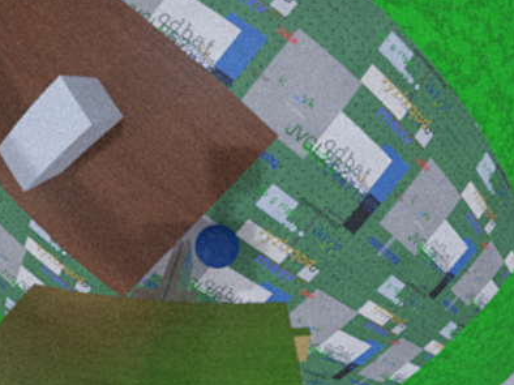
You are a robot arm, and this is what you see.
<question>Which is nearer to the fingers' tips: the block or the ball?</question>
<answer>It's the ball that's closer.</answer>
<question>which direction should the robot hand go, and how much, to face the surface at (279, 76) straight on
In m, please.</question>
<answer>The offset is 0.067 m right and 0.110 m up.</answer>
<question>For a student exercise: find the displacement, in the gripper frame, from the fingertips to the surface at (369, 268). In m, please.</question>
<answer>Roughly 0.176 m right, 0.082 m down and 0.091 m forward.</answer>
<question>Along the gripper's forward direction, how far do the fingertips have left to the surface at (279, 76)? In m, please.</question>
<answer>Still 0.093 m.</answer>
